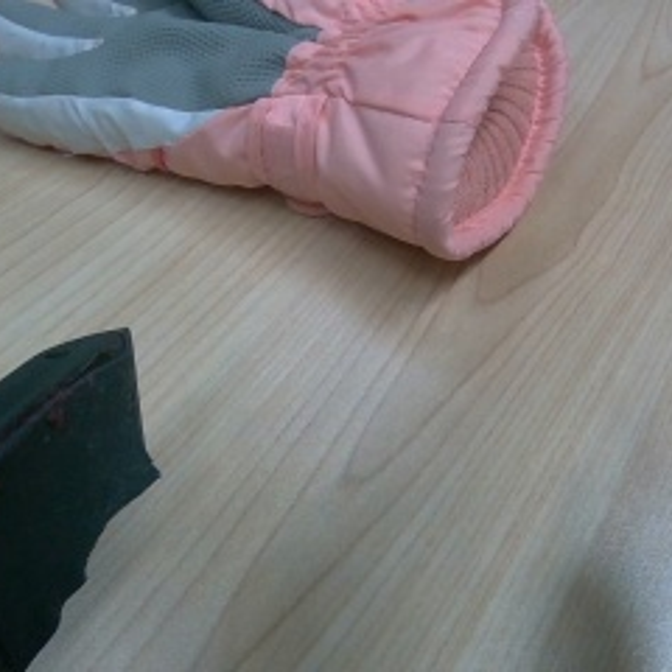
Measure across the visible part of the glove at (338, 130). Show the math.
Actual size ~ 17.9 cm
Edges: (4, 130), (558, 130)
Size in the image = 558 - 4 = 554 px
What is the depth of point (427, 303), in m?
0.157
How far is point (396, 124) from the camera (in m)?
0.141
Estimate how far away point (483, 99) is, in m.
0.138
